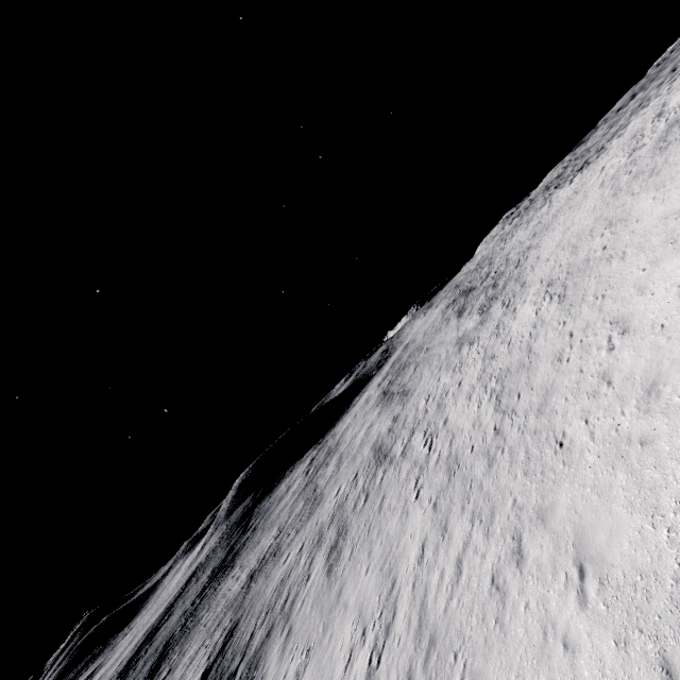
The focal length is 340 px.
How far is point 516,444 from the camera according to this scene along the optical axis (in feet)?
39.2

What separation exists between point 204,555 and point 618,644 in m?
83.7

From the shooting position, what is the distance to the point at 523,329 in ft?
58.3

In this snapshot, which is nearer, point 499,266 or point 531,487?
point 531,487

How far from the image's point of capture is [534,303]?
18.6m

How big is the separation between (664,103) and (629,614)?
2900 cm

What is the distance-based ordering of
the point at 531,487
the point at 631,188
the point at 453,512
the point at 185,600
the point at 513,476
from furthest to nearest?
the point at 185,600
the point at 631,188
the point at 453,512
the point at 513,476
the point at 531,487

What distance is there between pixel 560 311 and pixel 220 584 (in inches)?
2116

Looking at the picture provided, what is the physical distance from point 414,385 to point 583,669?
92.6ft

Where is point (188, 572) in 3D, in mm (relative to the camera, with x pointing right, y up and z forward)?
(-32035, -49120, 71938)

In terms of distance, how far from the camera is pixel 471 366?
22.2 metres

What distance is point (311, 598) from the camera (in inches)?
857

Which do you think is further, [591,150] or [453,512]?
[591,150]

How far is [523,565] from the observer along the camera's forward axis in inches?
336

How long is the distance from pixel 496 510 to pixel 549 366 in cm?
573

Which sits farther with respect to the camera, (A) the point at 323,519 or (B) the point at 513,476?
(A) the point at 323,519

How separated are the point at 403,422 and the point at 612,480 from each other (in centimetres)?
2154

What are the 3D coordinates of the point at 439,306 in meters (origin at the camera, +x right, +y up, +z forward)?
(20.07, 6.76, 68.69)

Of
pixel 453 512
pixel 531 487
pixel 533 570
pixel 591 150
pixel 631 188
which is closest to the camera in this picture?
pixel 533 570

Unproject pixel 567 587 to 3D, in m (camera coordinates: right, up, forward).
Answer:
(4.72, -5.12, 7.05)

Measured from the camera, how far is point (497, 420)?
14.3 meters

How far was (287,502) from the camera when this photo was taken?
50562 millimetres

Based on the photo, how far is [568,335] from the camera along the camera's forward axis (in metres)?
12.9
